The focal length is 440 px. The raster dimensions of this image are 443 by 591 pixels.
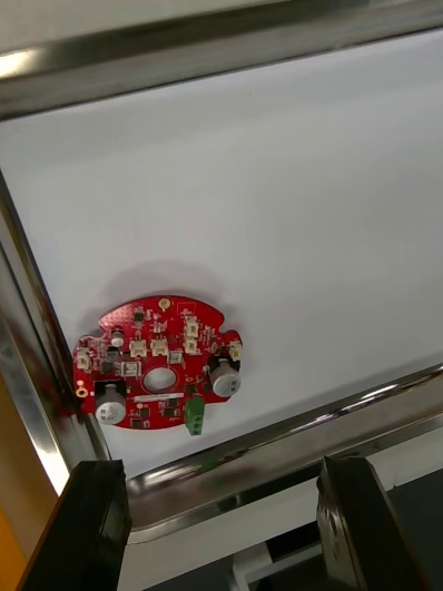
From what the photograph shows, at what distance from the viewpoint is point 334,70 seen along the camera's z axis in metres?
0.22

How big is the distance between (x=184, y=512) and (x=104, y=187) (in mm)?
189

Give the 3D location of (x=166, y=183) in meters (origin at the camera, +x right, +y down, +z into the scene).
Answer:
(-0.028, -0.058, 0.222)

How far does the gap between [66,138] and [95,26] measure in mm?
53

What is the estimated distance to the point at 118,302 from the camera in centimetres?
23.6

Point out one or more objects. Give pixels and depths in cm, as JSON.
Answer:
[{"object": "round red circuit board", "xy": [158, 364], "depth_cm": 24.1}, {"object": "metal tray", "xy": [247, 20], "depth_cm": 18.1}]

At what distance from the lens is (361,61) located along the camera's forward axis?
0.23 meters

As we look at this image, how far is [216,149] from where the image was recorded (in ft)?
0.73

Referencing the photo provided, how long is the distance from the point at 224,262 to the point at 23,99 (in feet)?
0.41

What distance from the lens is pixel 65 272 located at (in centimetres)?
22.4

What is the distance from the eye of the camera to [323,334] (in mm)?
276

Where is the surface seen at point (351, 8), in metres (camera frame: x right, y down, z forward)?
(0.060, -0.132, 0.190)

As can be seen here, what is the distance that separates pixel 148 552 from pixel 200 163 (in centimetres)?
25.4

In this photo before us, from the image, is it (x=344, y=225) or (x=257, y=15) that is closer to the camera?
(x=257, y=15)

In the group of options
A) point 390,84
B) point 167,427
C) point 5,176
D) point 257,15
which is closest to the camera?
point 257,15

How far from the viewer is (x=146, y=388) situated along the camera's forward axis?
0.25 metres

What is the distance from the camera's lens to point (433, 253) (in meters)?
0.28

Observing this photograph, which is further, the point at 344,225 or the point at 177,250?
the point at 344,225
